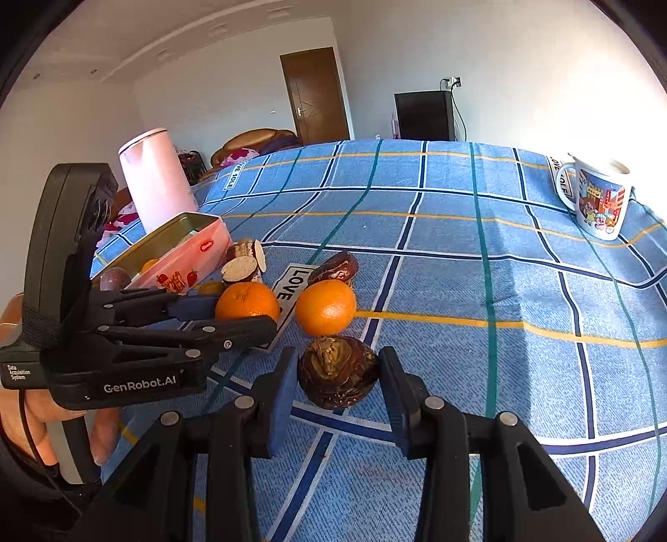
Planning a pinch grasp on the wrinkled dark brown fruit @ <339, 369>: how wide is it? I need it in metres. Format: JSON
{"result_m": 0.034}
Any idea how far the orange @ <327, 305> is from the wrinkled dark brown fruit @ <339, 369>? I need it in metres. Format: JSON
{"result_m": 0.053}
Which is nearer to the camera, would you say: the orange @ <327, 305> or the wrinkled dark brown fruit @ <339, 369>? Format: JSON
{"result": "wrinkled dark brown fruit"}
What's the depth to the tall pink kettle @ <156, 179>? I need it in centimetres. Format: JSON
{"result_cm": 37.8}
